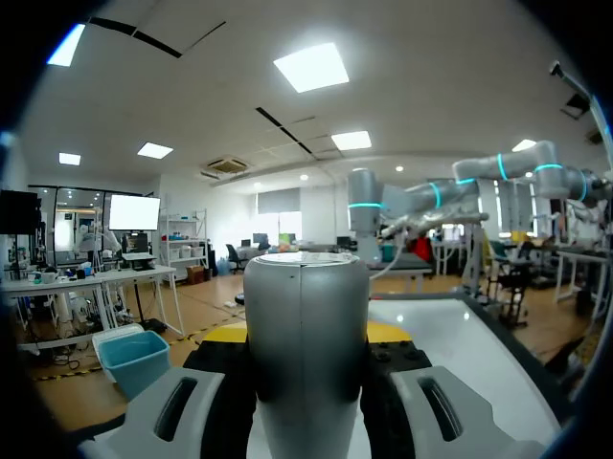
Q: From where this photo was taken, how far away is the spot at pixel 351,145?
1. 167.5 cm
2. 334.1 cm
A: 2
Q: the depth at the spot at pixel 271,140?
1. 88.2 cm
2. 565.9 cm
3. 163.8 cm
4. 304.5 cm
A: 4
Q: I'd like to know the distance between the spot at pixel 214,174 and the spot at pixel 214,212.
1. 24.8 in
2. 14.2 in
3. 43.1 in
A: 3
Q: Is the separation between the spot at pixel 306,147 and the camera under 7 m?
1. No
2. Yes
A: 2
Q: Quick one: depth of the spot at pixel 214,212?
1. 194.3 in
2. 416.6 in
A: 1
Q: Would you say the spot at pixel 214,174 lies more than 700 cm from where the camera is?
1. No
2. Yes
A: 1
